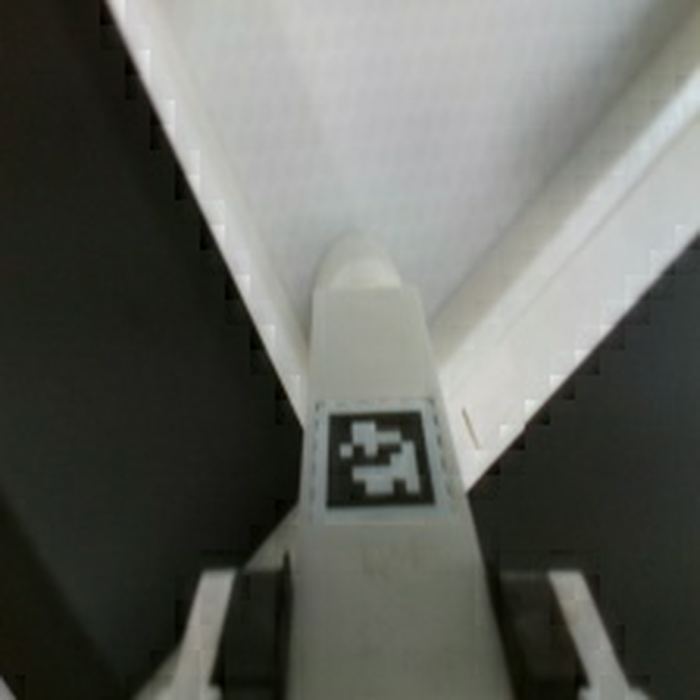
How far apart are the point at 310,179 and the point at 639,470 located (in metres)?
0.154

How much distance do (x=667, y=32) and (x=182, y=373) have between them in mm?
187

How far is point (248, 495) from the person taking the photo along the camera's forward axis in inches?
7.61

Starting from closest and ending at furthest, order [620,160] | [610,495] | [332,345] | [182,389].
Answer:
[332,345] < [620,160] < [182,389] < [610,495]

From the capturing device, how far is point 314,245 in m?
0.176

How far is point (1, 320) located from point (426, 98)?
0.504 ft

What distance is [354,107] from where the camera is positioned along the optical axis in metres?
0.169

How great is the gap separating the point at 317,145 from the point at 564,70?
0.289 feet

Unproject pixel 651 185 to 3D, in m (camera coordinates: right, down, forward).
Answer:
(0.095, -0.029, 0.159)

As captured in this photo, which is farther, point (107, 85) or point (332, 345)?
point (107, 85)

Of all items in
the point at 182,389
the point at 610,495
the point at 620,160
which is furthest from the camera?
the point at 610,495

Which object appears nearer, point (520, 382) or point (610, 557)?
point (520, 382)

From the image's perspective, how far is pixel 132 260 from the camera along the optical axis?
17.2 cm

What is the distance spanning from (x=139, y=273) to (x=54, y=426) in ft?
0.151

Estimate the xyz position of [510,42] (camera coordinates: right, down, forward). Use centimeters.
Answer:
(5.4, -5.9, 17.1)

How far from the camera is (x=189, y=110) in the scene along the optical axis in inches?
5.54

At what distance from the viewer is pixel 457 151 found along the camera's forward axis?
176 mm

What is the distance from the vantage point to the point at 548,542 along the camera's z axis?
0.212 metres

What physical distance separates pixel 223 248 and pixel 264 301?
15 mm

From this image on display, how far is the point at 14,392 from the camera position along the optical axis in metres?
0.176

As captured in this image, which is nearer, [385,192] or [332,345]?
[332,345]

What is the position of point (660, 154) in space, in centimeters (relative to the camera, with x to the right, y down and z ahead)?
(9.7, -3.4, 15.8)

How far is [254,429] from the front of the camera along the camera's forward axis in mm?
188
